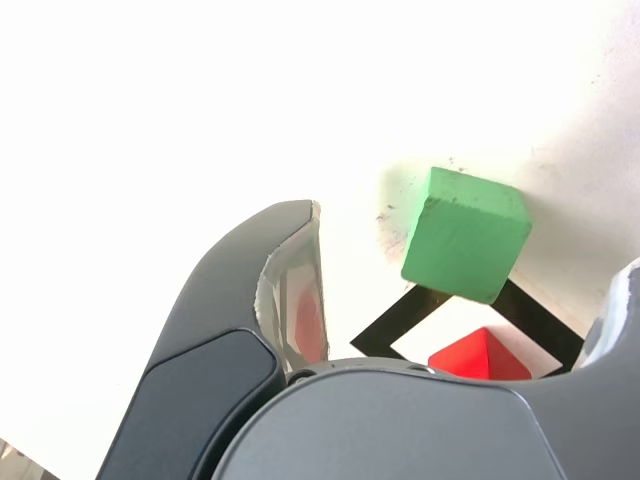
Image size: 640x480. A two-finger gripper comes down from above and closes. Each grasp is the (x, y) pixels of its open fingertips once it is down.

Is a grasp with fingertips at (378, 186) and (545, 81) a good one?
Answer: No

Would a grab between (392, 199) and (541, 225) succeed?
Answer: Yes

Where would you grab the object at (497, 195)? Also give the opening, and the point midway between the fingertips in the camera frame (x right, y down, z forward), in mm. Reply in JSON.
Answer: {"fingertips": [[392, 203], [529, 243]], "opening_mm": 63, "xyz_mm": [65, -8, 179]}

